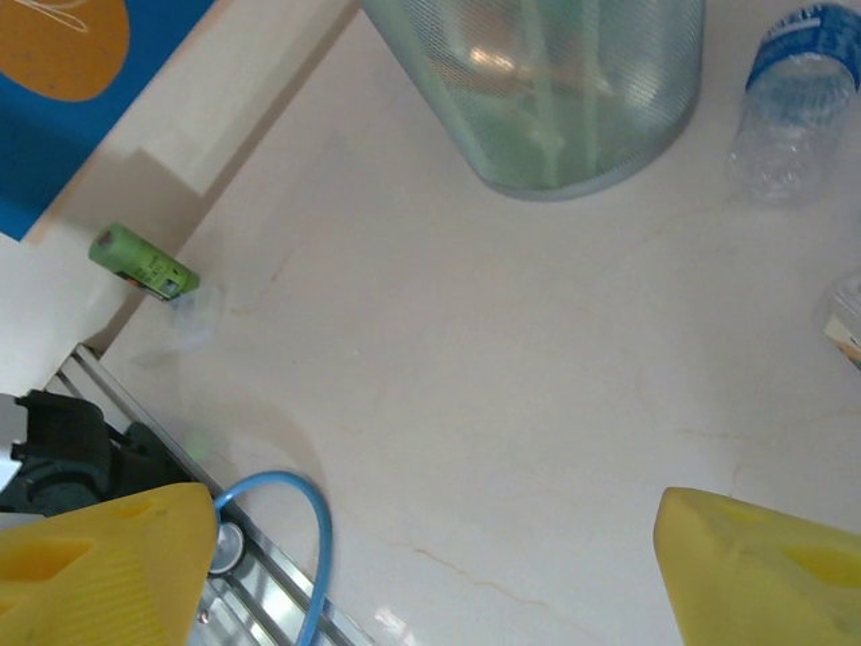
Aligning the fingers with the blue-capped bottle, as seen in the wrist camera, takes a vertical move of 2.4 inches up.
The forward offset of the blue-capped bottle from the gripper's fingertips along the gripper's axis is 12.0 inches.
